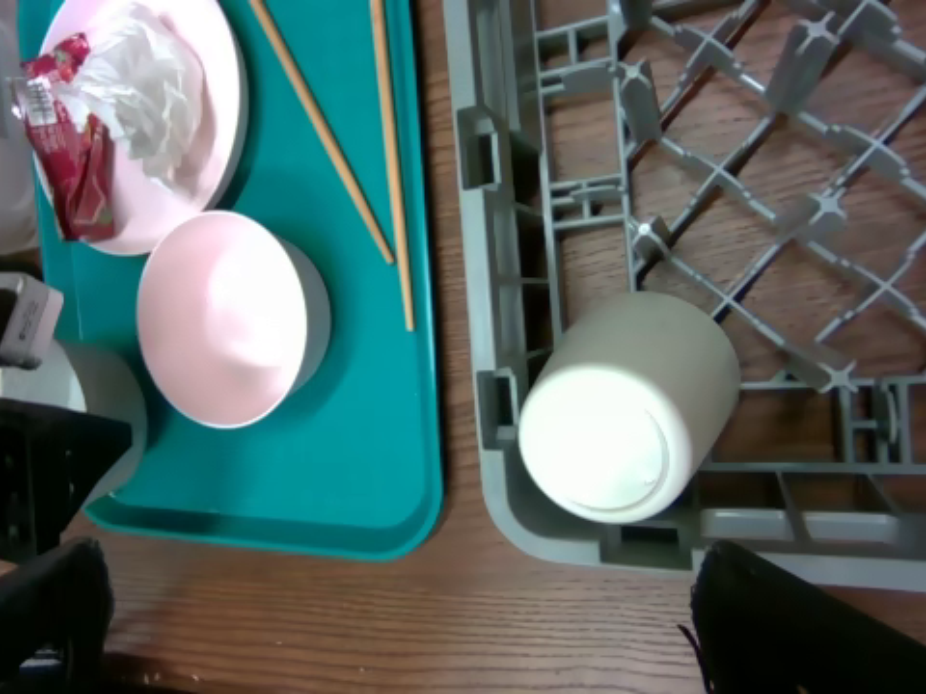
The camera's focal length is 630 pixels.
**If you covered the half of the photo that does show the part of the teal tray at pixel [317, 482], which half would stay visible, left or right?**
right

**To bring the red wrapper at pixel [78, 153] into the middle of the view after focusing on the white cup at pixel [633, 394], should I tell the operator to pan left or right?**
left

**From the camera's view, which side of the red wrapper at pixel [78, 153] should I push, left or right, to slide it toward the white cup at pixel [633, 394]?**
left

